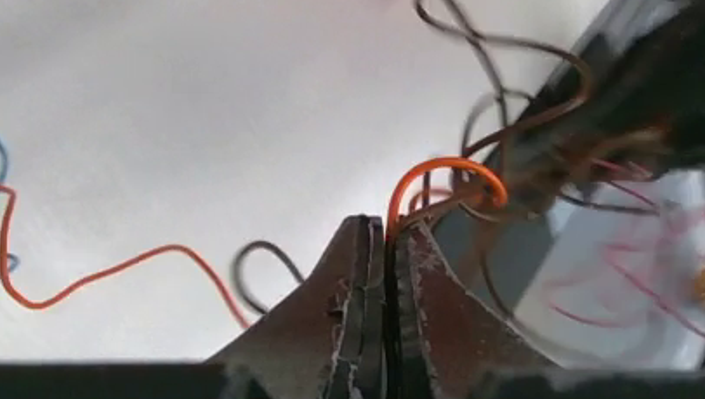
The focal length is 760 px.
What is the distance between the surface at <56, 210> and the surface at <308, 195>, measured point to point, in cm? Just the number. 15.0
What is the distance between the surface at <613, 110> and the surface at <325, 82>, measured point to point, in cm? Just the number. 23.9
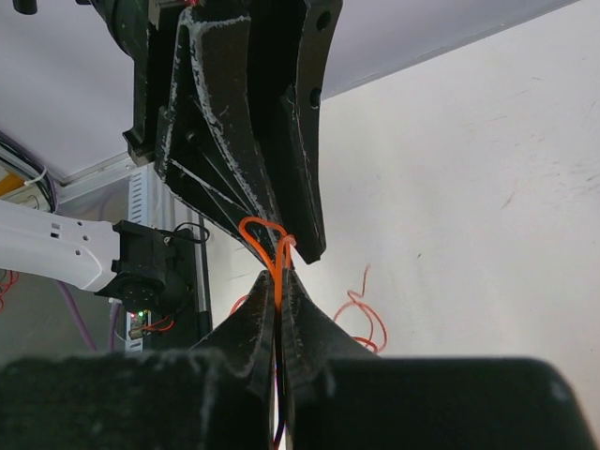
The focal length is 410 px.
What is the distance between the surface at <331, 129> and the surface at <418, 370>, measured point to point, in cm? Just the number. 60.1
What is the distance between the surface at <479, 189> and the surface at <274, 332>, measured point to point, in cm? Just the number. 46.7
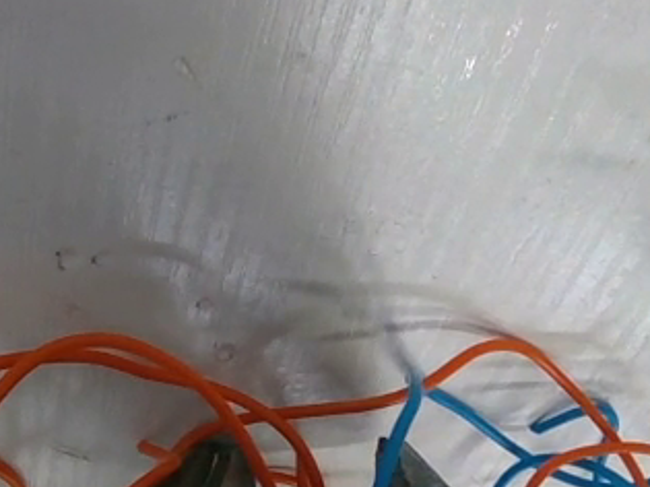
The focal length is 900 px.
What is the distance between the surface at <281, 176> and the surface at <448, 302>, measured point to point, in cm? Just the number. 3.7
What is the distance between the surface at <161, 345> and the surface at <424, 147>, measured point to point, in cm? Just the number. 4.4
